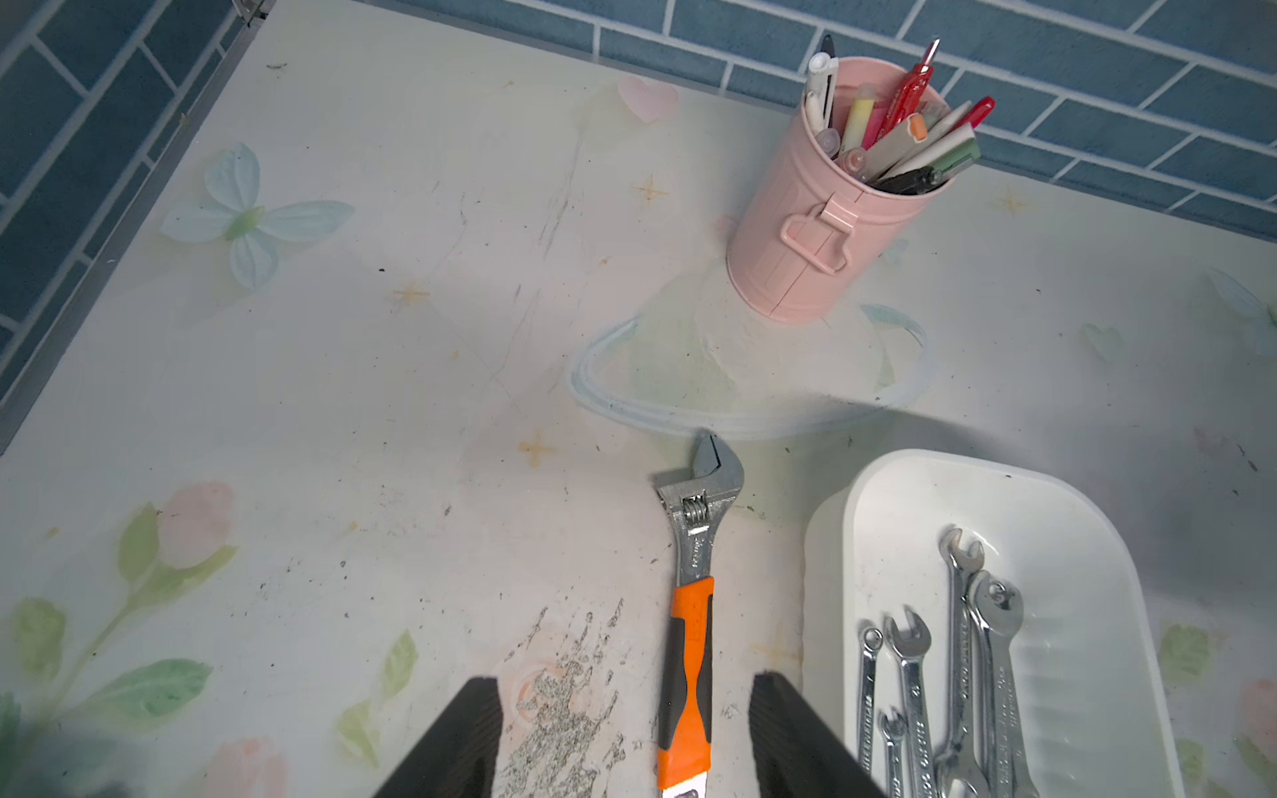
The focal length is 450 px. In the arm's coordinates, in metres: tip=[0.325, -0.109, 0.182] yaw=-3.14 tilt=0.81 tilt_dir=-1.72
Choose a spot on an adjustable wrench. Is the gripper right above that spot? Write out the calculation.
Adjustable wrench: pixel (698, 500)
Where the gripper would land: (581, 620)
Offset right in the image: about 0.070 m
Offset up in the image: about 0.063 m
Image right, in the arm's axes = (cos(yaw), sin(yaw)) = (cos(-3.14), sin(-3.14)) = (-1.000, -0.002)
Image up, in the arm's axes = (-sin(yaw), cos(yaw)) = (0.002, -1.000)
Move = offset right * image right + offset up * image up = 0.070 * (-1.000, -0.002) + 0.063 * (0.002, -1.000) = (-0.070, -0.063) m
New position = tip + move = (0.325, -0.109) + (-0.070, -0.063) = (0.255, -0.172) m
Distance to move = sqrt((-0.070)^2 + (-0.063)^2) = 0.094 m
Lined up (within 0.02 m)? 0.094 >= 0.02, so no
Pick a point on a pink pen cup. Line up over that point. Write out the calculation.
Pink pen cup: pixel (818, 225)
Where the gripper would land: (581, 620)
Offset right in the image: about 0.124 m
Offset up in the image: about 0.198 m
Image right, in the arm's axes = (cos(yaw), sin(yaw)) = (cos(-3.14), sin(-3.14)) = (-1.000, -0.002)
Image up, in the arm's axes = (-sin(yaw), cos(yaw)) = (0.002, -1.000)
Move = offset right * image right + offset up * image up = 0.124 * (-1.000, -0.002) + 0.198 * (0.002, -1.000) = (-0.124, -0.198) m
New position = tip + move = (0.325, -0.109) + (-0.124, -0.198) = (0.201, -0.307) m
Distance to move = sqrt((-0.124)^2 + (-0.198)^2) = 0.234 m
Already lined up (within 0.02 m)? 0.234 >= 0.02, so no
